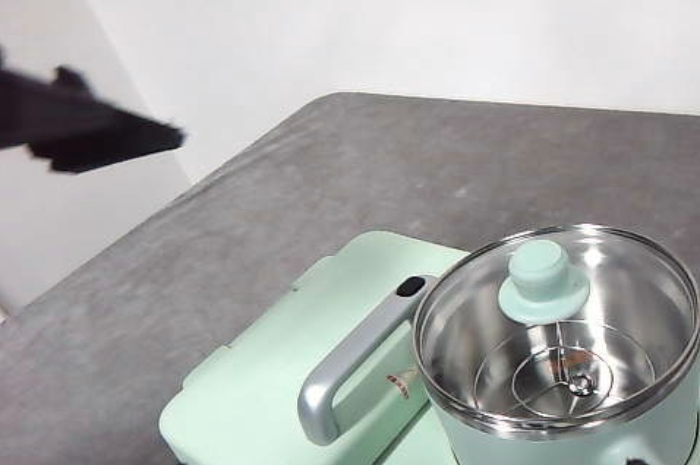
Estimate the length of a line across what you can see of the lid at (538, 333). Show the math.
Real size ≈ 15.2 cm
Edge pixels: (417, 360), (699, 299)
Apparent size = √((699 − 417)² + (360 − 299)²) = 289 px
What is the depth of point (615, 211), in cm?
64.6
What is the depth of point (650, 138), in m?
0.722
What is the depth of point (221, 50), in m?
1.190
